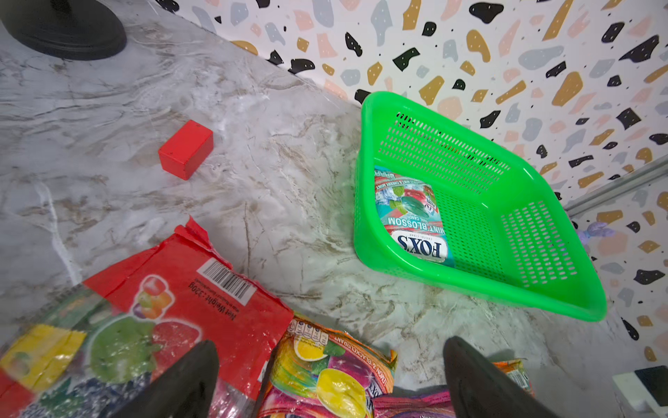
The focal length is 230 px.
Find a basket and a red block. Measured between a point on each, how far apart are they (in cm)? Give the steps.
Basket: pixel (523, 263), depth ≈ 38.8 cm
Red block: pixel (184, 151), depth ≈ 24.9 cm
Difference across the image ≈ 49.4 cm
Depth difference = 38.8 − 24.9 = 13.9 cm
Total distance = √(difference across the image² + depth difference²) = √(49.4² + 13.9²) = 51.3 cm
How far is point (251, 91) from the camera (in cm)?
37.0
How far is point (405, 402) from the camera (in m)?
0.231
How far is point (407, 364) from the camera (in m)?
0.265
